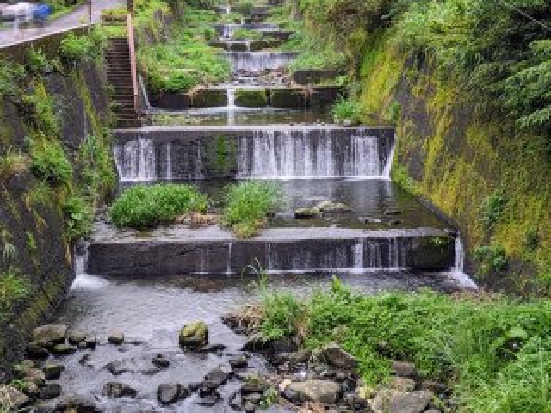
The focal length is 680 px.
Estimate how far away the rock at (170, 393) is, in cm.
785.5
